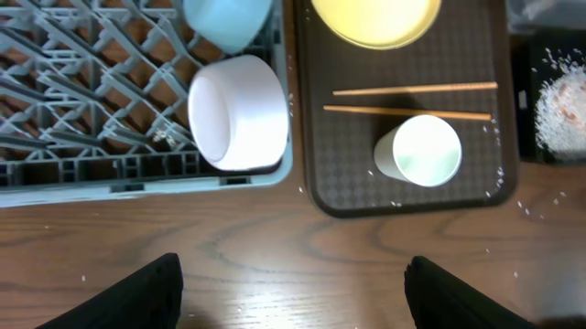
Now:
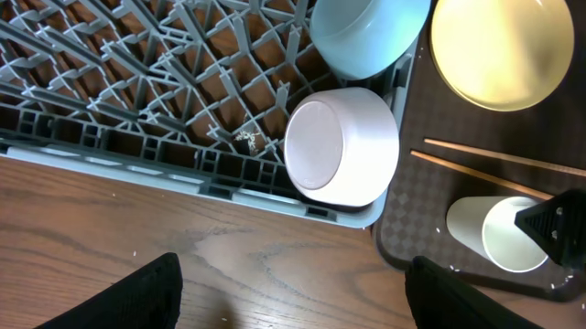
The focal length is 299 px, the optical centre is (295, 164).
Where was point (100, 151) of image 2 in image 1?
[15, 187]
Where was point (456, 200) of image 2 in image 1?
[378, 140]
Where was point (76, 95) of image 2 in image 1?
out of view
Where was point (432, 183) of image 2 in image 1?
[352, 131]
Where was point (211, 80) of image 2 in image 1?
[114, 91]
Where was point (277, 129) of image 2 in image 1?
hidden
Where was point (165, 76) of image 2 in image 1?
[63, 98]
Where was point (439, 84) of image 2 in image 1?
[332, 39]
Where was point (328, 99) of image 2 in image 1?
[209, 73]
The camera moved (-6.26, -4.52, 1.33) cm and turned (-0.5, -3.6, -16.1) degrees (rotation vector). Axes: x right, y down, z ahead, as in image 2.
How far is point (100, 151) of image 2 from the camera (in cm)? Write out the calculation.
Same point in image 1: (15, 187)
Lens distortion: small
With the camera's turn undone = (15, 187) rotated by (0.5, 3.6, 16.1) degrees = (53, 111)
Disparity in x = 53 - 100 = -47 px
Pixels from centre = 53 - 295 = -242 px
Depth = (focal length * move right - pixels from centre * move ahead) / disparity = (299 * (-6.26) - (-242) * 1.33) / (-47) = (-1871.74 - (-321.86)) / (-47) = -1549.88 / (-47) = 33.0 cm
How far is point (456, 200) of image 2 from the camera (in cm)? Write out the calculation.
Same point in image 1: (378, 140)
Lens distortion: small
With the camera's turn undone = (378, 140) rotated by (0.5, 3.6, 16.1) degrees = (402, 164)
Disparity in x = 402 - 456 = -54 px
Pixels from centre = 402 - 295 = 107 px
Depth = (focal length * move right - pixels from centre * move ahead) / disparity = (299 * (-6.26) - 107 * 1.33) / (-54) = (-1871.74 - 142.31) / (-54) = -2014.05 / (-54) = 37.3 cm
